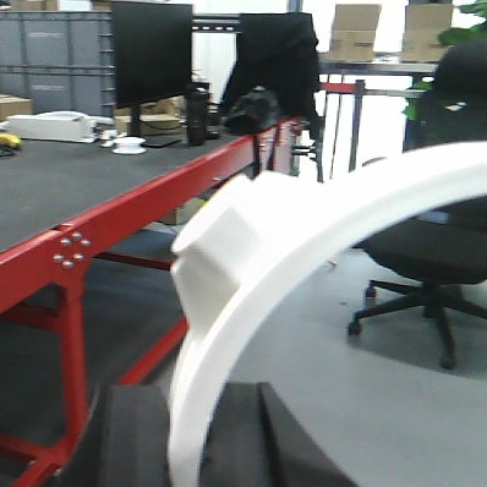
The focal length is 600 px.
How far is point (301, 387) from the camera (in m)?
2.01
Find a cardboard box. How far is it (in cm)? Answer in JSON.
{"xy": [353, 33], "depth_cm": 312.5}
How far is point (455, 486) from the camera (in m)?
1.58
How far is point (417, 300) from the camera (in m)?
2.30
